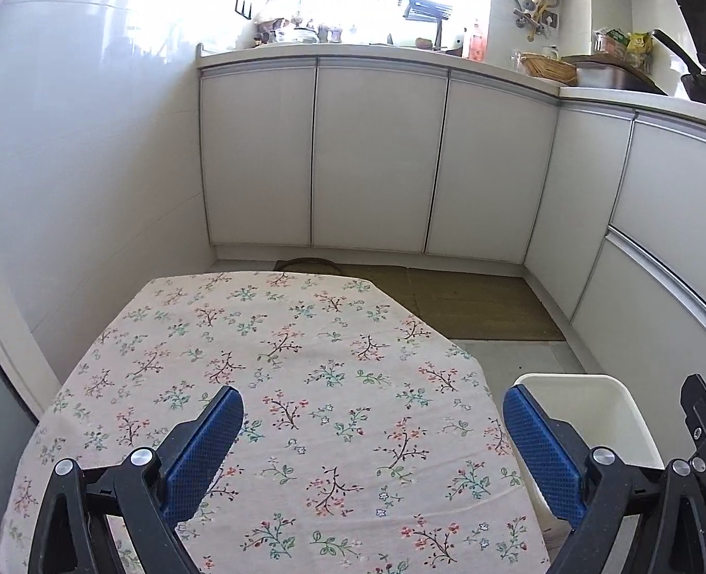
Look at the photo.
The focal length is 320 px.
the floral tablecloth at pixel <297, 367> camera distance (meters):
0.403
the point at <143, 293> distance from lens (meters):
0.530
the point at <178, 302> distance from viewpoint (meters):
0.499
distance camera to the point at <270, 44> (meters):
0.864
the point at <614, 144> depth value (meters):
0.566
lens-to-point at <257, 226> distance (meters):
1.096
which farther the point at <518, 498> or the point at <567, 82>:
point at <567, 82>
